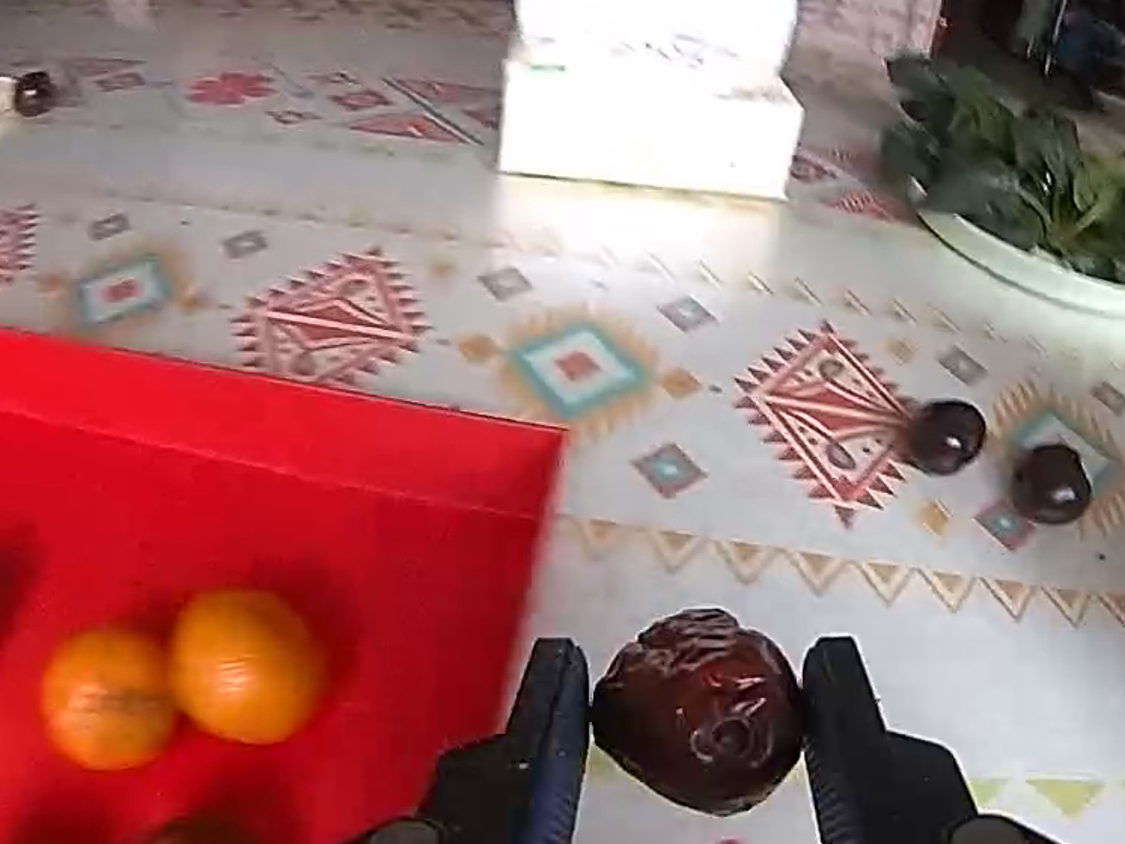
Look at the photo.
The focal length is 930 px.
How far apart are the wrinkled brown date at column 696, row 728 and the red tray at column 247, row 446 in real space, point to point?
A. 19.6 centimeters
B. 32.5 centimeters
A.
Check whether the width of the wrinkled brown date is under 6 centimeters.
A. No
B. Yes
B.
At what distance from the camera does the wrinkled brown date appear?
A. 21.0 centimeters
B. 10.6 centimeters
B.
